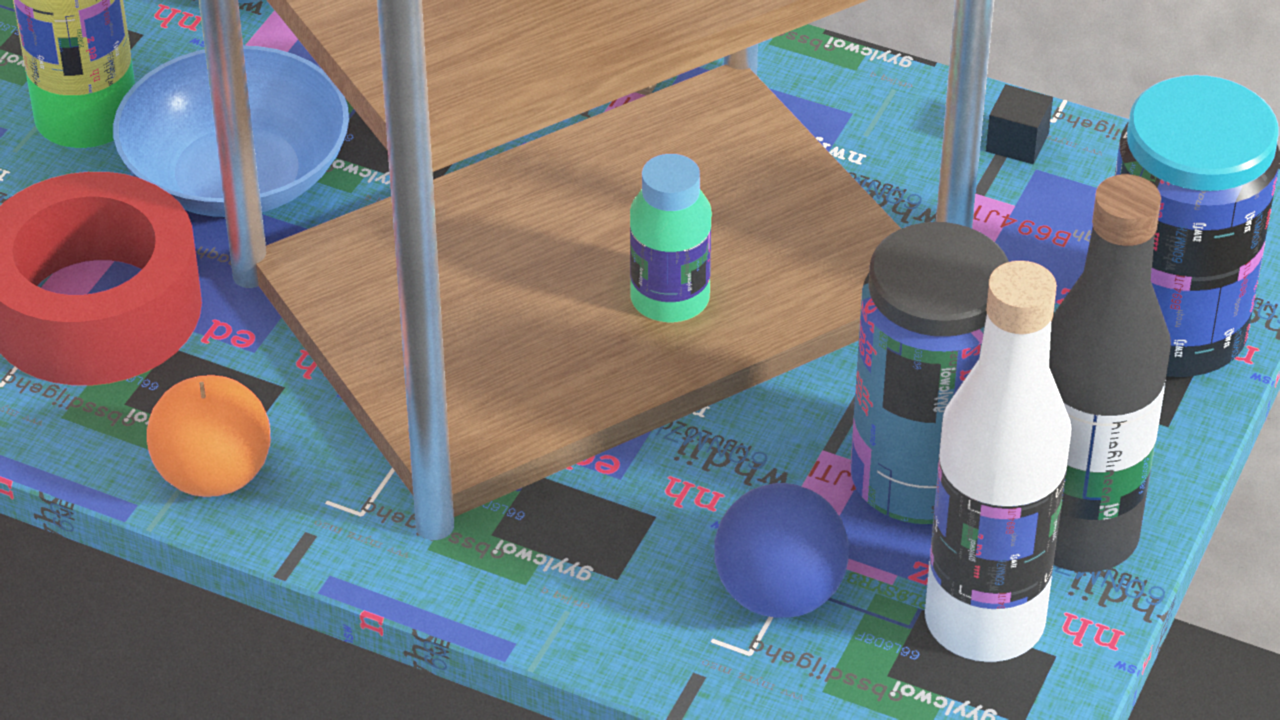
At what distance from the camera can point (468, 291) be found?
1.80 meters

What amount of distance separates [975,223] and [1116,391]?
0.954 ft

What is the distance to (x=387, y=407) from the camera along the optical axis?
5.722 feet

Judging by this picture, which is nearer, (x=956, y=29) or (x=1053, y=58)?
(x=956, y=29)

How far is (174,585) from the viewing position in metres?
2.62

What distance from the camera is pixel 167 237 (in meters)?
1.79

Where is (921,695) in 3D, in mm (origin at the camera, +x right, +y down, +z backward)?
(137, 164, -1632)

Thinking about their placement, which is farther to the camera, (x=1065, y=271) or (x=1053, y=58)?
(x=1053, y=58)

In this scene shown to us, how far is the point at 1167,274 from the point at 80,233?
1.929 ft

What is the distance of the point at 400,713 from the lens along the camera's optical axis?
2.53 metres

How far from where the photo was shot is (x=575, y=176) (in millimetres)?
1868

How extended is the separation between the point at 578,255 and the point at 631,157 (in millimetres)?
84

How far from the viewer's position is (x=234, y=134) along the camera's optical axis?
68.90 inches

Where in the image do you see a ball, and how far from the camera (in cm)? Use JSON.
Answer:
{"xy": [781, 550], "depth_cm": 162.0}

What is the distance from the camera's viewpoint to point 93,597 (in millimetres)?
2607

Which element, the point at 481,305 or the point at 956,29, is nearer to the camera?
the point at 956,29

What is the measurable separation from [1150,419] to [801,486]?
6.83 inches

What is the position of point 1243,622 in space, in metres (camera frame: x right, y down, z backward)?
(0.462, 0.201, -2.560)
